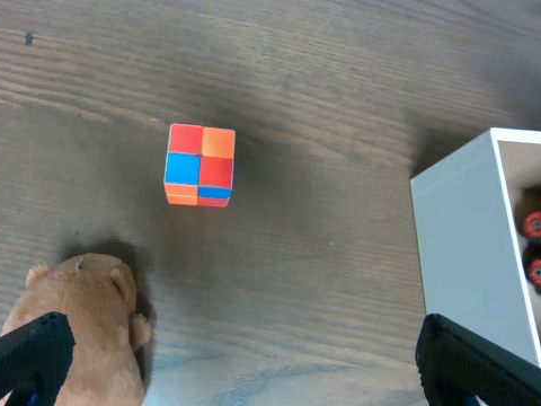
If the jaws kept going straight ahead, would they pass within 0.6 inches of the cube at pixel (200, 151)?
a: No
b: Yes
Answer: a
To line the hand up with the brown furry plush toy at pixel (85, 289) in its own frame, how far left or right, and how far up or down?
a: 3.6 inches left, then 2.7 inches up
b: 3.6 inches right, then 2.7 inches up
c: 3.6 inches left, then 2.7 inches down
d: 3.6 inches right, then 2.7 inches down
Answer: c
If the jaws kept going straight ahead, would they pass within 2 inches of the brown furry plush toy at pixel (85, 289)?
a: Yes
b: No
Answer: b
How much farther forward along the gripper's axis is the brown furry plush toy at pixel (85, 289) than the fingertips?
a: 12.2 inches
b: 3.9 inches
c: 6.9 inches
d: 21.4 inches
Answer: b
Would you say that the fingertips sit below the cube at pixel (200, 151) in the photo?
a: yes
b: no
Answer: a
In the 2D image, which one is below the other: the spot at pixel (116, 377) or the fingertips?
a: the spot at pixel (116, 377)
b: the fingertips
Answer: a
